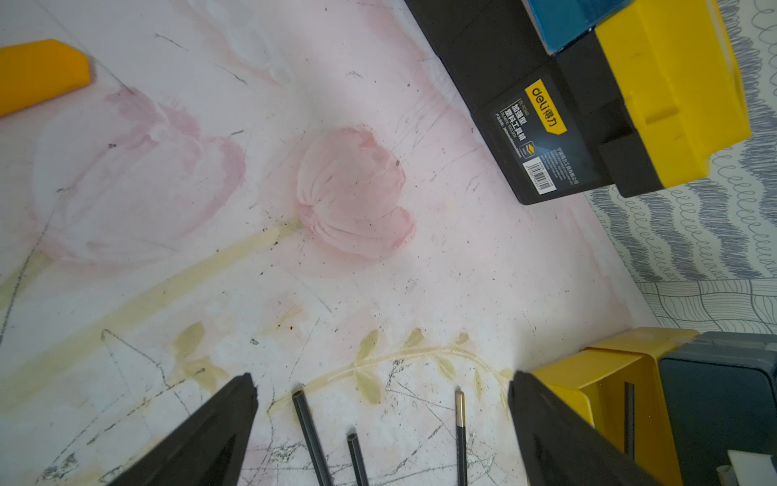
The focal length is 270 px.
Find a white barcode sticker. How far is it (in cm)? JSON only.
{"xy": [535, 167], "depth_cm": 30.7}
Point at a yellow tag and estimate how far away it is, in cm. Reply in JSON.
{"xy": [538, 93], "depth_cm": 26.4}
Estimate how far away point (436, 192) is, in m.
0.276
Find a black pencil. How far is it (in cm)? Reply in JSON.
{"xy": [298, 397], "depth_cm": 17.3}
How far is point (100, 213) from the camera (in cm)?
14.3
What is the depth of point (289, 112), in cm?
20.9
